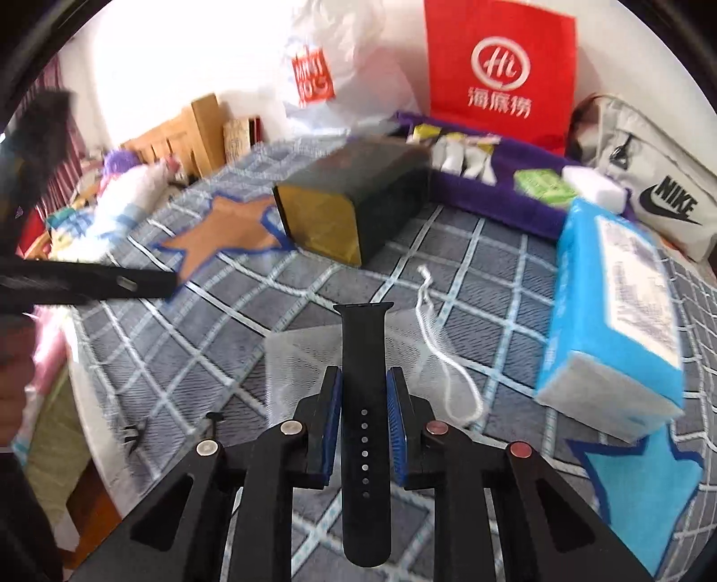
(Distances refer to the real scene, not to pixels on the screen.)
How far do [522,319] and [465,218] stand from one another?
0.116 meters

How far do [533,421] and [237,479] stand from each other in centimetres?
14.0

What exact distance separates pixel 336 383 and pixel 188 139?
108.9cm

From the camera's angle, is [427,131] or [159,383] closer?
[159,383]

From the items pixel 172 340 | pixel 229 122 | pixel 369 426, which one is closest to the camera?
pixel 369 426

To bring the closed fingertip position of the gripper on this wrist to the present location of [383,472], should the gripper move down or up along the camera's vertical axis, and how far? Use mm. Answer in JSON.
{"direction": "down", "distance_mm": 34}

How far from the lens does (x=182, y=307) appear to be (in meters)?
0.190

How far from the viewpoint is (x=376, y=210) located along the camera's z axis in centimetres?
18.2

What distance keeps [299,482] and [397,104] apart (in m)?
0.476

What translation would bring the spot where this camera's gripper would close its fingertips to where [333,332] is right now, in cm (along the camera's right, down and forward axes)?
(-2.0, -2.0, 3.8)

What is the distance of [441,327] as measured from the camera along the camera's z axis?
6.46 inches

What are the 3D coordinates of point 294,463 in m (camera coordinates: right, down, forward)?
(-0.020, 0.045, 0.068)

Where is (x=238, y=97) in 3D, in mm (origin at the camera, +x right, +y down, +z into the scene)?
(-398, -653, 619)

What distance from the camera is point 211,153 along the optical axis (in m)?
0.713

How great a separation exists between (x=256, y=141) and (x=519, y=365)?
88.0 cm

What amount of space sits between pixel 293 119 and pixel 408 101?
225mm

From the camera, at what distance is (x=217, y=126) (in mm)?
676

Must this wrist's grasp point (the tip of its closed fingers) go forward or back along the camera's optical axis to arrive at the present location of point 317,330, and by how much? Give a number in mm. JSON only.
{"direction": "forward", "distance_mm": 39}

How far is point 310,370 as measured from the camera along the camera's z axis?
0.151m

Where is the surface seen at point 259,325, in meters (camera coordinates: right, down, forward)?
(-0.069, 0.013, 0.173)

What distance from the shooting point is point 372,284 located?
0.625 feet

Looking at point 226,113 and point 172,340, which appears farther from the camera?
point 226,113

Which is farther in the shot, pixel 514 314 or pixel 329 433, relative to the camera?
pixel 514 314

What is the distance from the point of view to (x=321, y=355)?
15.7cm

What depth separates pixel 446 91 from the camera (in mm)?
323

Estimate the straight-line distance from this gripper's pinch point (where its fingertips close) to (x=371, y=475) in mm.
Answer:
46

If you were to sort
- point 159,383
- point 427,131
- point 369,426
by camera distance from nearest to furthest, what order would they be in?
point 369,426 → point 159,383 → point 427,131
